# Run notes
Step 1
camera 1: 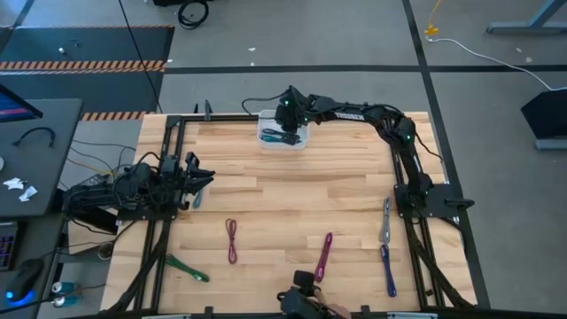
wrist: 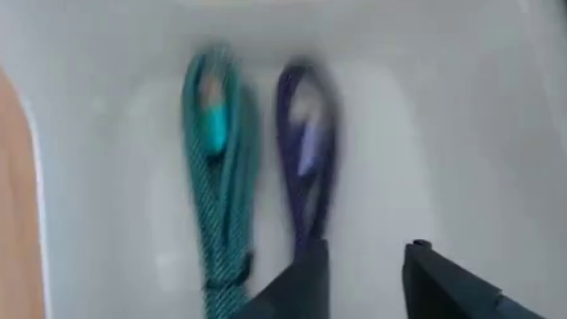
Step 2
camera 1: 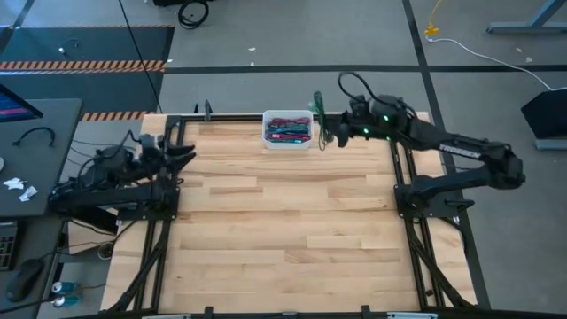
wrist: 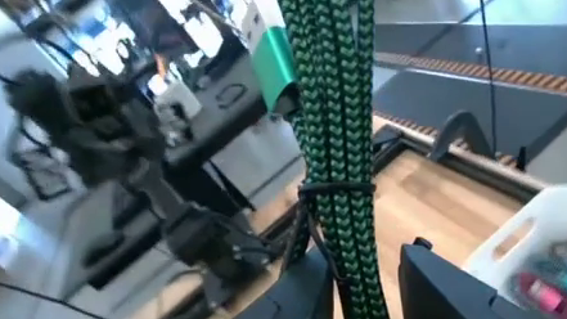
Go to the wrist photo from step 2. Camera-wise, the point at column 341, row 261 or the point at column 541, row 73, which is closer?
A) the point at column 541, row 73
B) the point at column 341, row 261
B)
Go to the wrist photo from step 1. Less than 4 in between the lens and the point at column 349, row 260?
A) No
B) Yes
A)
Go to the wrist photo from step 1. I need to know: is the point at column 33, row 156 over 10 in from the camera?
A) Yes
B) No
B)
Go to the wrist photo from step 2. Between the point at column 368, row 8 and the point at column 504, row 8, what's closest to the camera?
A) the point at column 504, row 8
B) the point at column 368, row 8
B)
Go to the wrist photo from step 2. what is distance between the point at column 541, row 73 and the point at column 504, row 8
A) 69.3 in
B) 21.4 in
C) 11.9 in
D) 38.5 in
D)
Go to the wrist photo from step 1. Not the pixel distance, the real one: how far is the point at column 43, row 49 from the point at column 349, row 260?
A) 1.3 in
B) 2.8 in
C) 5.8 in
C)
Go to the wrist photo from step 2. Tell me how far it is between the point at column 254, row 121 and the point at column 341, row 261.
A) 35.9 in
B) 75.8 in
A)
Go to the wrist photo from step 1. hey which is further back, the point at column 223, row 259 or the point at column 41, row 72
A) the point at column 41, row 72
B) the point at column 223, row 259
A)
